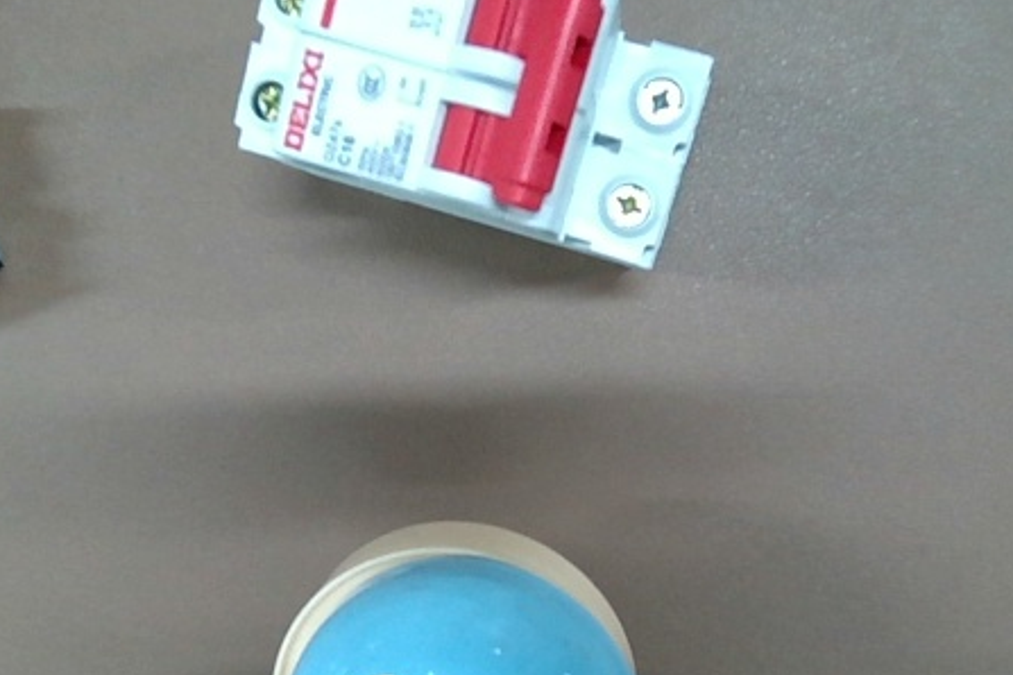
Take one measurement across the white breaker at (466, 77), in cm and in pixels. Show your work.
Physical size ~ 7.5 cm
Edges: (260, 17), (689, 142)
Size in the image = sqrt((689 - 260)**2 + (142 - 17)**2) = 447 px
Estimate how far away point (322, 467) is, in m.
0.203
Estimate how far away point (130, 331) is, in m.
0.201
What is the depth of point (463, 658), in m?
0.123
